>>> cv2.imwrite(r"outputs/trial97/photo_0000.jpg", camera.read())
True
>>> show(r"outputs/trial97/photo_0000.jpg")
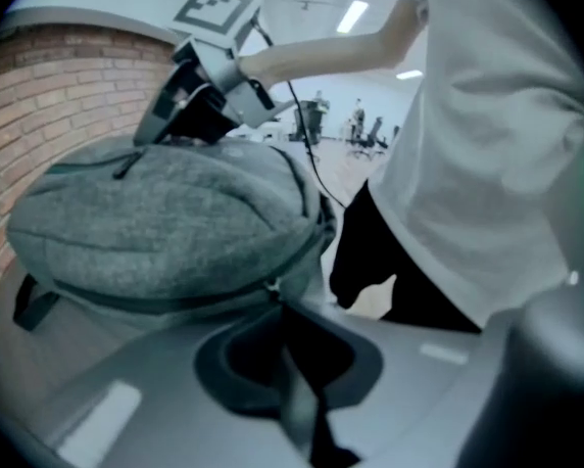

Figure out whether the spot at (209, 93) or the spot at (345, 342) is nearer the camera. spot at (345, 342)
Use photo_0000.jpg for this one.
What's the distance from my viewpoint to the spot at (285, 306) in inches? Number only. 3.9
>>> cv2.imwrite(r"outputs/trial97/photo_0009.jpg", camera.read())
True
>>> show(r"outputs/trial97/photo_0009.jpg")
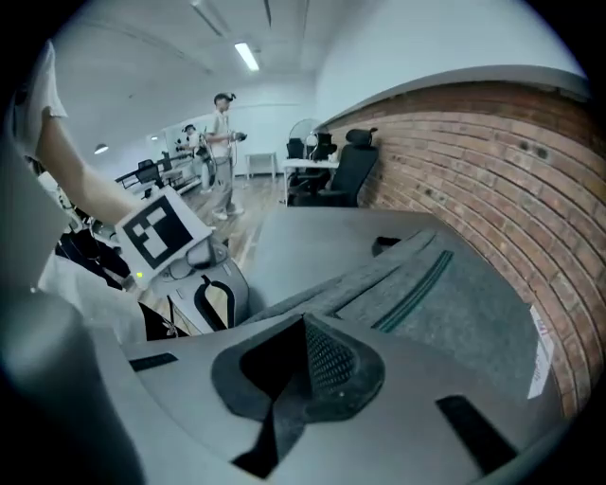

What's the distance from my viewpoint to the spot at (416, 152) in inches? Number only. 24.9
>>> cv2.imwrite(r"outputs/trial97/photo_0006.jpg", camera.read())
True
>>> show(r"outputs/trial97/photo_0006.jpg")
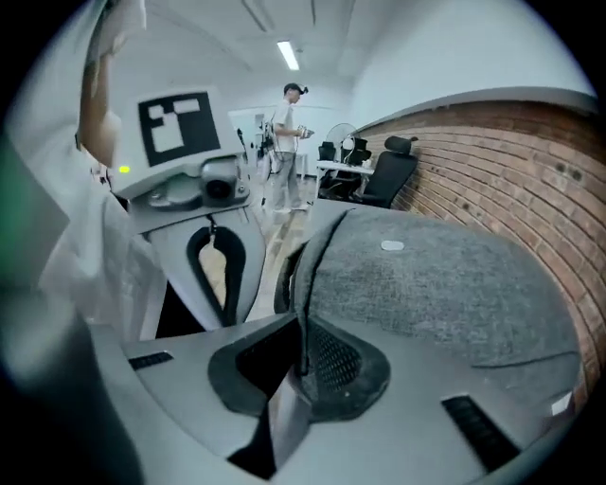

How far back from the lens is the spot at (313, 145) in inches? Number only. 139.0
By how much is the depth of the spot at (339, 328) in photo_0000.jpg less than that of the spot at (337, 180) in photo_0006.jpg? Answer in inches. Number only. 55.2
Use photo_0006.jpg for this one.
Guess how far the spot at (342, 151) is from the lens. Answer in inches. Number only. 63.7
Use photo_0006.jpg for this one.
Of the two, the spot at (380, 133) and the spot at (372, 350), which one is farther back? spot at (380, 133)
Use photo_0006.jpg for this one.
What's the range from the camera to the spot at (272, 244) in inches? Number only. 58.4
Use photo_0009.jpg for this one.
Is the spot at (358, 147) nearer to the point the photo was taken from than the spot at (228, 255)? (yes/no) no
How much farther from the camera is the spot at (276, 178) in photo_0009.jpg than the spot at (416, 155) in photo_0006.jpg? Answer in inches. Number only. 110.6
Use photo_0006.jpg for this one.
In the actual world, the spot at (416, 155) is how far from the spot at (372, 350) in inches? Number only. 58.2
